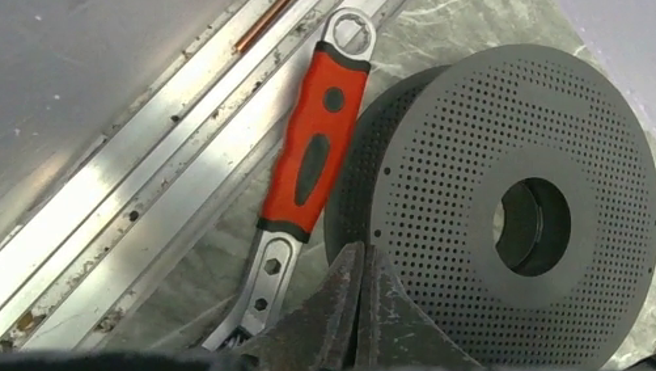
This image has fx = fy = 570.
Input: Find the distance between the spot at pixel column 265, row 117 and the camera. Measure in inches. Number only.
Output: 13.1
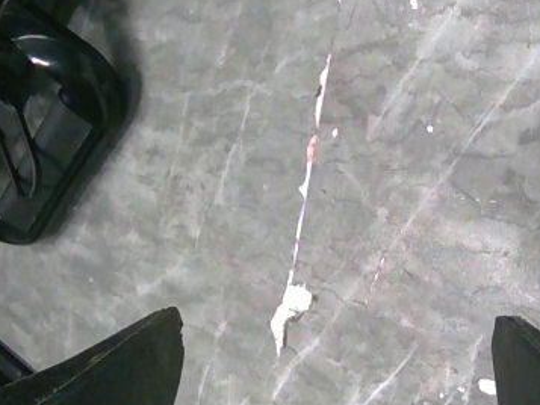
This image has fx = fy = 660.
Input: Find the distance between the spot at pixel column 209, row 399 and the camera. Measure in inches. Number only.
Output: 11.5
